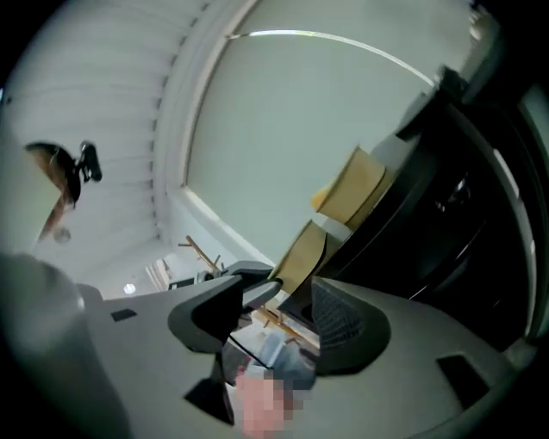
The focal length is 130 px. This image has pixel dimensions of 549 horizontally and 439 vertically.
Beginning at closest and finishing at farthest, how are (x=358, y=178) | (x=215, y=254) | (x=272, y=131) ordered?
(x=358, y=178) → (x=272, y=131) → (x=215, y=254)

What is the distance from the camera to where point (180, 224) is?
4.579 feet

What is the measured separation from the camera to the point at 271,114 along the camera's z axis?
2.375ft

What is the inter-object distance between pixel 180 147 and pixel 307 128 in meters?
1.309

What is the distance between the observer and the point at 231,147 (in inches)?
37.18

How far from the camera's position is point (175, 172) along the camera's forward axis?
4.118 ft

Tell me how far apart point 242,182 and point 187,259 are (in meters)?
1.507

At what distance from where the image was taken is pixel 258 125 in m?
0.788

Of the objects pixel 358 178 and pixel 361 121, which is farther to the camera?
pixel 361 121

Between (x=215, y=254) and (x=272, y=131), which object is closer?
(x=272, y=131)

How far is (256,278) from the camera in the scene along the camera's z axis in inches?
8.67

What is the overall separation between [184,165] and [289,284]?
5.445ft

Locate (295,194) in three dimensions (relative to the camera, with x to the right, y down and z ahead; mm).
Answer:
(137, -163, 845)

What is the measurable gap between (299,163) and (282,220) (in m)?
0.421

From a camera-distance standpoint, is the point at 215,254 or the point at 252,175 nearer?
the point at 252,175

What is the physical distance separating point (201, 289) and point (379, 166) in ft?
0.628

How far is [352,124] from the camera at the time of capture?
553mm

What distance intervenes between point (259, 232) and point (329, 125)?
92.4cm

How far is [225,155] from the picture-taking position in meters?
0.995

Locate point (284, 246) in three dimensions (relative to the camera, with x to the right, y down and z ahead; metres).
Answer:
(0.082, 0.217, 1.025)

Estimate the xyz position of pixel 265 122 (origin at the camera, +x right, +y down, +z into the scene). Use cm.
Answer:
(-6.6, -66.1, 76.1)

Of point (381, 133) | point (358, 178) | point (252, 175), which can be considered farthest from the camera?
point (252, 175)

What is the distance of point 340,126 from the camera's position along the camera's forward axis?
0.586m
